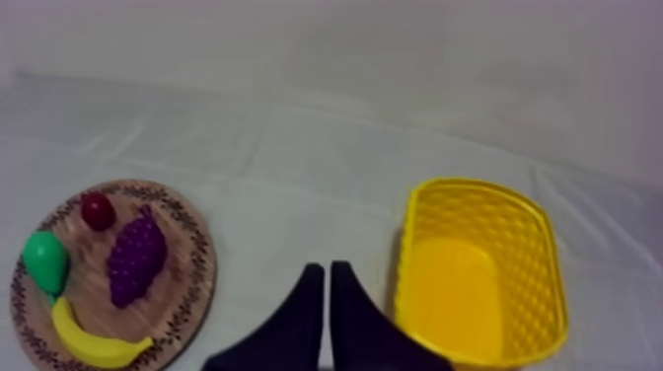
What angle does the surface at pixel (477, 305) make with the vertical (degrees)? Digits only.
89
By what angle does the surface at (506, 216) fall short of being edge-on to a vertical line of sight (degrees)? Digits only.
10
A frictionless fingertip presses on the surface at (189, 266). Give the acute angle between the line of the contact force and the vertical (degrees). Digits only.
6
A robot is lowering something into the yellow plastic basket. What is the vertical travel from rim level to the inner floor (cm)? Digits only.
10.4
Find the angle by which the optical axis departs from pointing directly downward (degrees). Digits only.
41
